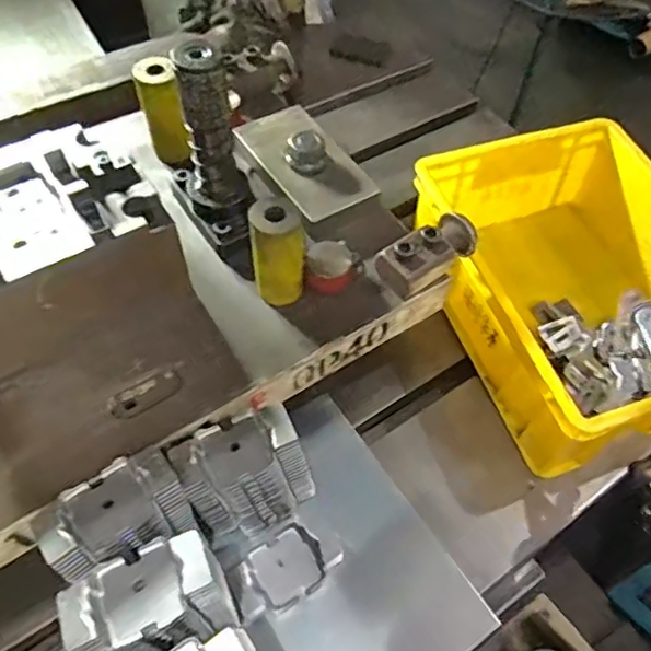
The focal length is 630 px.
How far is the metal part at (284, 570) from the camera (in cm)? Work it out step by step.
Edge pixels: (239, 605), (338, 540)
Physical size ≈ 10.0 cm
Size in the image = √((338 − 239)² + (605 − 540)²) = 118 px
Depth = focal length × physical size / size in the image = 630 × 10.0 / 118 = 53.4 cm
